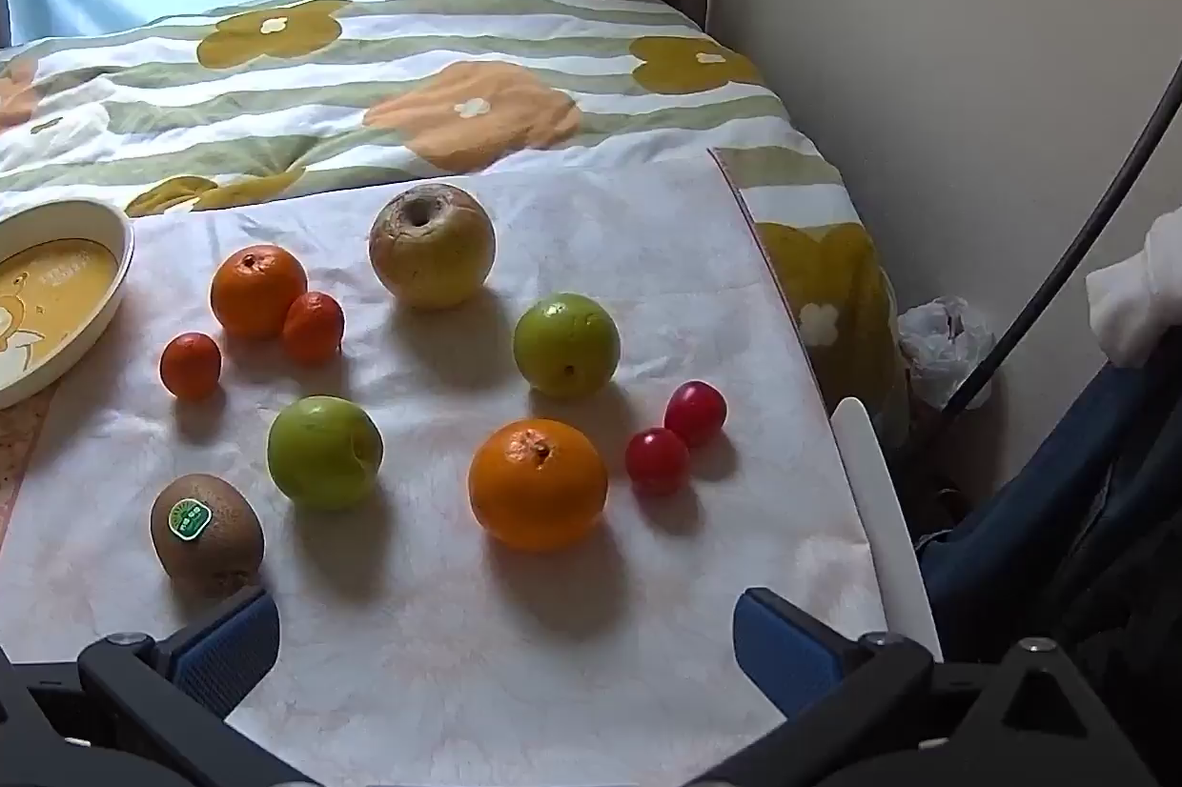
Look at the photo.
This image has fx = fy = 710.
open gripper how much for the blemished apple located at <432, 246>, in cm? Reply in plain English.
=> From the image, the width of the blemished apple located at <432, 246> is estimated at 7.1 cm.
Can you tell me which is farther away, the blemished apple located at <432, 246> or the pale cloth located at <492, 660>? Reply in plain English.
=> Of the blemished apple located at <432, 246> and the pale cloth located at <492, 660>, the more distant from the viewpoint is the blemished apple.
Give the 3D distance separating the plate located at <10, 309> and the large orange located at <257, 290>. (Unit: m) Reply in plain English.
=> The real-world distance between the plate located at <10, 309> and the large orange located at <257, 290> is approximately 0.215 m.
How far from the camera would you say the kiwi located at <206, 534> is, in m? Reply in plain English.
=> Seen from the camera, the kiwi located at <206, 534> lies at a depth of 0.287 m.
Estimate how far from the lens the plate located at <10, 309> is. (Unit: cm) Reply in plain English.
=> The distance between the lens and the plate located at <10, 309> is 41.5 cm.
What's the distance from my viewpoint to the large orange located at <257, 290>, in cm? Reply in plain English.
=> Along the camera's viewing axis, the large orange located at <257, 290> is 37.9 cm out.
